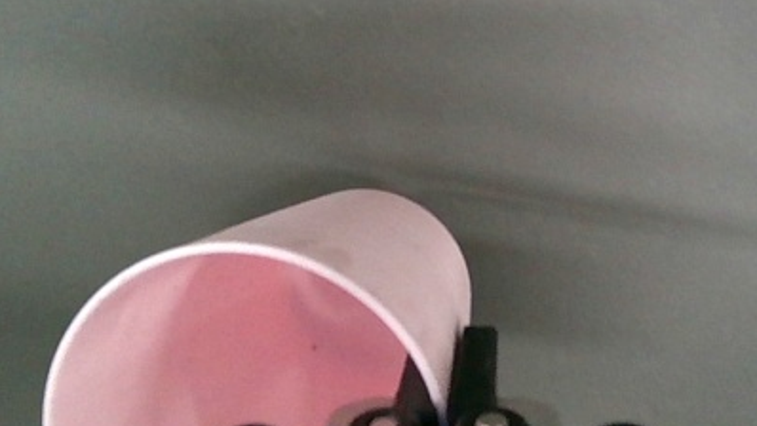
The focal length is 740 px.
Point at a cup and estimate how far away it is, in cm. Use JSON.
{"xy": [278, 322], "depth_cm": 19.3}
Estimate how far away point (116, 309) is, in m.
0.137
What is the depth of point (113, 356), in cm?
14.0
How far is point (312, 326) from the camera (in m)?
0.203
